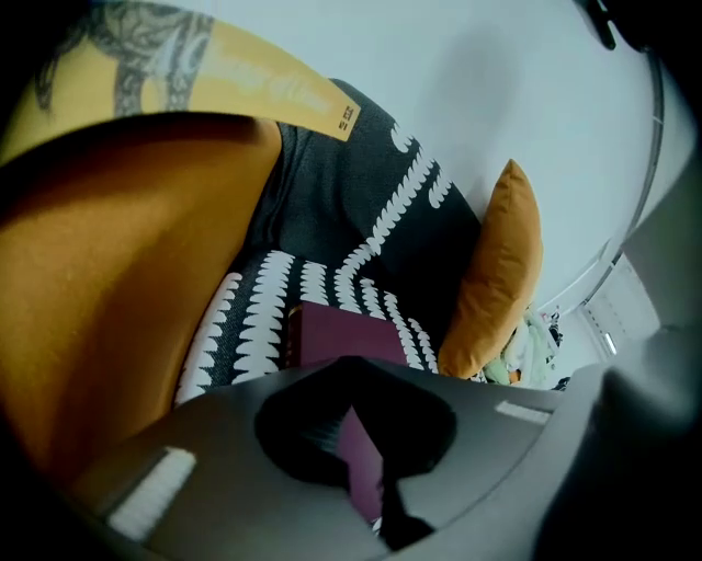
1. Not the pixel distance, the real one: how far is pixel (284, 209) from pixel (259, 218)?
A: 4 cm B: 6 cm
A
2. I want the one farther from the camera, pixel (238, 235) or pixel (416, 208).
A: pixel (416, 208) B: pixel (238, 235)
A
3. Pixel (284, 209): more than 50 cm from the lens or not?
A: Yes B: No
B
4. Quick sanity check: pixel (257, 299) more than 26 cm out from the camera?
A: No B: Yes
A
